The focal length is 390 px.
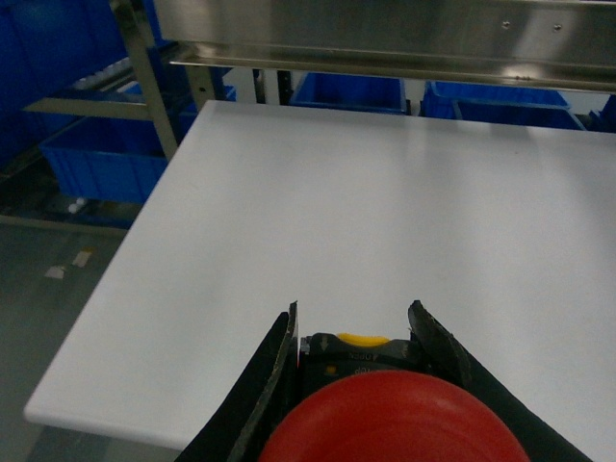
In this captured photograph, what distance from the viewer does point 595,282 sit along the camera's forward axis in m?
0.42

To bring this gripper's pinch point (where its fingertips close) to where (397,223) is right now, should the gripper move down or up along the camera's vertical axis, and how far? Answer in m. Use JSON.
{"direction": "up", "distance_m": 0.043}

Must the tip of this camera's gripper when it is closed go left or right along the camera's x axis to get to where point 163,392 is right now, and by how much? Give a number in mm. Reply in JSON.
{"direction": "left", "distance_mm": 147}

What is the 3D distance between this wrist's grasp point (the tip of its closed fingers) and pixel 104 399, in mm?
333

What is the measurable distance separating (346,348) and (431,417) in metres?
0.03

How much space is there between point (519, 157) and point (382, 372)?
1.902ft

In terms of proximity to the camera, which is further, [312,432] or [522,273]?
[522,273]

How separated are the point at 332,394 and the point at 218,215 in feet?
1.46

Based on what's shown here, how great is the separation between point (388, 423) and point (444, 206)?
0.46 m

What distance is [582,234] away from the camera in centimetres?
46.3

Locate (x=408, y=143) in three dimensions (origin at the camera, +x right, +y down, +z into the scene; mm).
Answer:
(135, -144, 576)

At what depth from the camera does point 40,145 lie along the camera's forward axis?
109.8 cm

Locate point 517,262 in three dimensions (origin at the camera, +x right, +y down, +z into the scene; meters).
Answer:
(0.225, 0.025, 0.435)

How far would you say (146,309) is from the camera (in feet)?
1.30

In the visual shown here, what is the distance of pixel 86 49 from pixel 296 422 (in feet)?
3.40

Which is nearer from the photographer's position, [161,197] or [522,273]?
[522,273]

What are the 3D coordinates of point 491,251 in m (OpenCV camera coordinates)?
(0.200, 0.013, 0.445)

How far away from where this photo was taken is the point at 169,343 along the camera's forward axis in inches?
14.68

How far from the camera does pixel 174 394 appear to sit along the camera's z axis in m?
0.34

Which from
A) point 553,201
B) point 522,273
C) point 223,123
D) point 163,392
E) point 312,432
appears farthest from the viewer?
point 223,123

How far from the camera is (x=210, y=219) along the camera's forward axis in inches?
18.91

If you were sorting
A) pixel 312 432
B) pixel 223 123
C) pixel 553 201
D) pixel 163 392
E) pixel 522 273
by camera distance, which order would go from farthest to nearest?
pixel 223 123 > pixel 553 201 > pixel 522 273 > pixel 163 392 > pixel 312 432

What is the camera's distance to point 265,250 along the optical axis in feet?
1.47

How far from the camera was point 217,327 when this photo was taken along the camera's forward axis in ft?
1.26

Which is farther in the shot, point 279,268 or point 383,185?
point 383,185

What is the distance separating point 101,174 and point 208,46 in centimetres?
75.7

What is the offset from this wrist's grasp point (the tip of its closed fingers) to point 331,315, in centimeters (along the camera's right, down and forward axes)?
(0.5, 5.4, 29.3)
